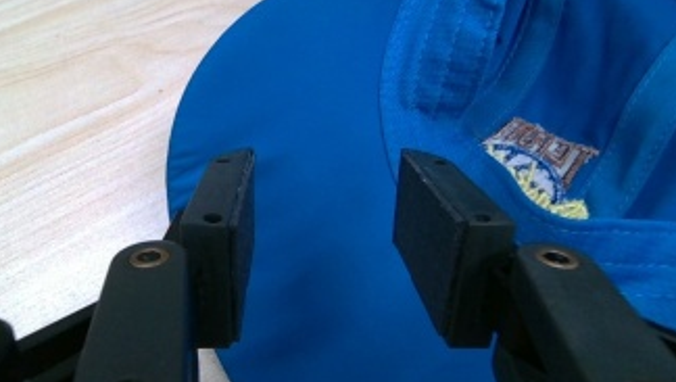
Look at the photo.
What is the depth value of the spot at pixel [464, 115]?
6.1 in
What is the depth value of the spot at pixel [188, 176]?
4.5 in
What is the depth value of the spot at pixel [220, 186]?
3.4 in
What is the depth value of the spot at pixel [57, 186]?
5.7 in
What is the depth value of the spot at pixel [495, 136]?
6.2 in
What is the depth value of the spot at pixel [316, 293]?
5.1 in
